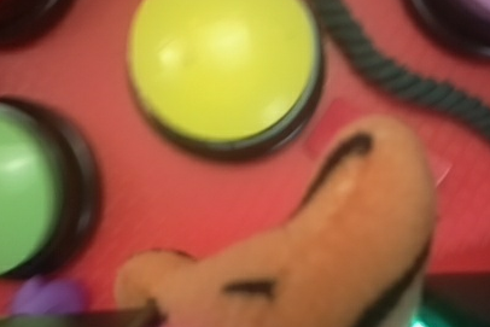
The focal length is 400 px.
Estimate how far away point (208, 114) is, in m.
0.149
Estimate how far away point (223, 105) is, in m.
0.148
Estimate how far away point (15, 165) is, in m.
0.150
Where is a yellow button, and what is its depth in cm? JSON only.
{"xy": [225, 46], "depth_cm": 14.6}
